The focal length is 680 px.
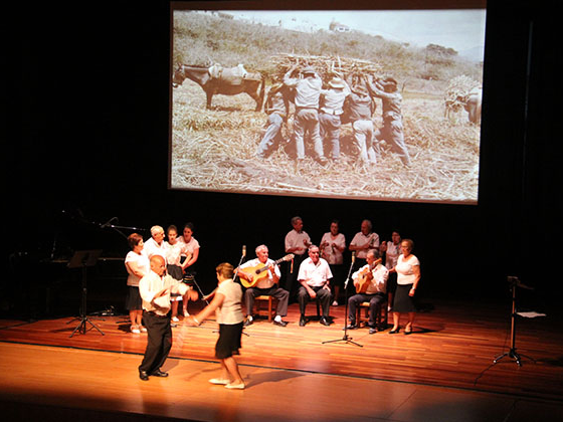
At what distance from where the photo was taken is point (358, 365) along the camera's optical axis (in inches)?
294

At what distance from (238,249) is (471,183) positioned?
179 inches

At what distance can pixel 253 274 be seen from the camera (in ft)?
31.5

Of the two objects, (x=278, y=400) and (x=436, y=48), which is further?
(x=436, y=48)

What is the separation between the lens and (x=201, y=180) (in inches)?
459

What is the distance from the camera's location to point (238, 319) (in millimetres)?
6474

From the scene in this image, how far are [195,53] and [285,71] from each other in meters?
1.59

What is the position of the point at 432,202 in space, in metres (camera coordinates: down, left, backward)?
(-0.13, -2.36, -10.51)

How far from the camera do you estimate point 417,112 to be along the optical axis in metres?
10.5

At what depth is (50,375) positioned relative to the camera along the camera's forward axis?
6.90 m

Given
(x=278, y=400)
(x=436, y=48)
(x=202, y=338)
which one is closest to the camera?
(x=278, y=400)

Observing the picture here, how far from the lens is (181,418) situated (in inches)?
220

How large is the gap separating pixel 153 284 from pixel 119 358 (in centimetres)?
145

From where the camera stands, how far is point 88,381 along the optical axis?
264 inches

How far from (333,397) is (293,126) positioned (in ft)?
18.9

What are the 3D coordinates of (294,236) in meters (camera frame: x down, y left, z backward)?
(0.41, -0.20, -10.87)

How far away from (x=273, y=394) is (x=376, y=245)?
471 centimetres

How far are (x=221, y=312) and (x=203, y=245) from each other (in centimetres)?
654

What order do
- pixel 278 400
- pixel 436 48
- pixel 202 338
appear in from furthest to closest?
pixel 436 48
pixel 202 338
pixel 278 400

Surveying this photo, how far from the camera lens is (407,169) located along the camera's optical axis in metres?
10.7

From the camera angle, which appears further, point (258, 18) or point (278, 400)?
point (258, 18)

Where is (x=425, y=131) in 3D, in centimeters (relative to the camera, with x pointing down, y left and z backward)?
(-125, -226, -1053)

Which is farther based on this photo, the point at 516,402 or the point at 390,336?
the point at 390,336
